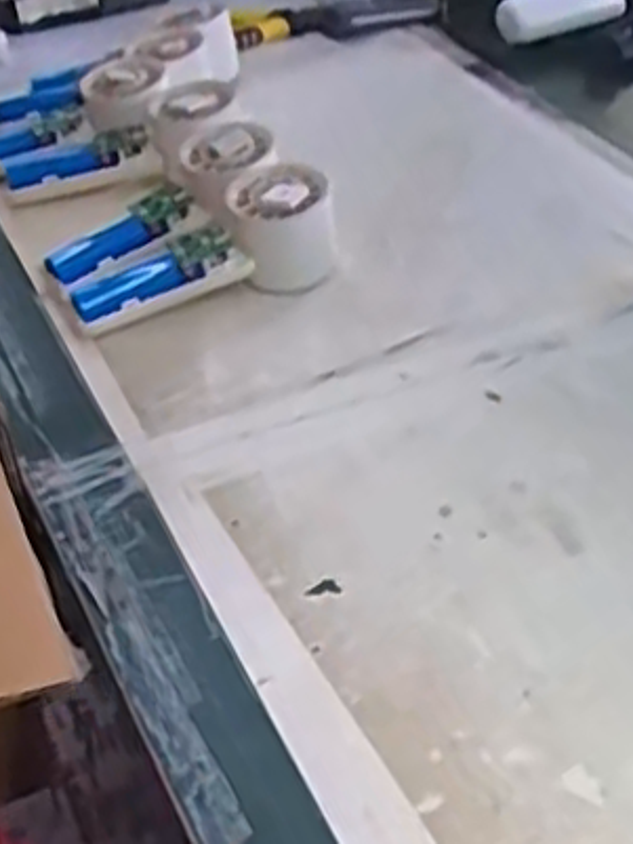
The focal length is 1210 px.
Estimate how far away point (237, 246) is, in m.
0.65
